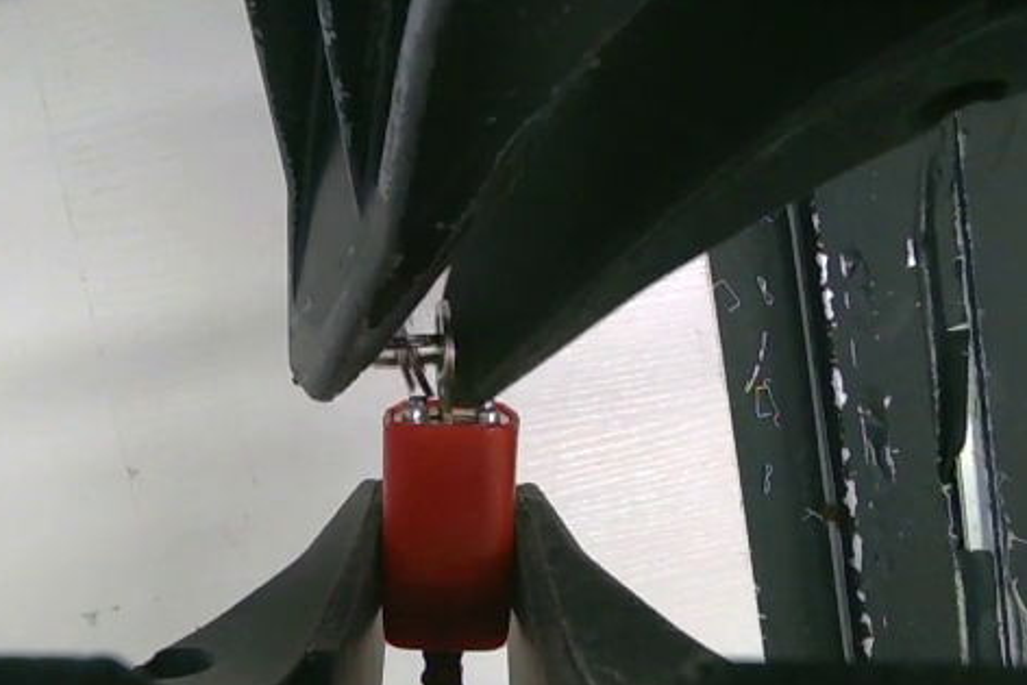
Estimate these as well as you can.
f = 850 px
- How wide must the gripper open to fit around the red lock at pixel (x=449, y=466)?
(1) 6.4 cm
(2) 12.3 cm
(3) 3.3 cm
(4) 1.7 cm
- 4
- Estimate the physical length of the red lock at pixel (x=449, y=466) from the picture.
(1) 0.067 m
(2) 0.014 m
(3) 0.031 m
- 3
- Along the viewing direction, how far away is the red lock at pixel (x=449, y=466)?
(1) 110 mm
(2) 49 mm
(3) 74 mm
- 1
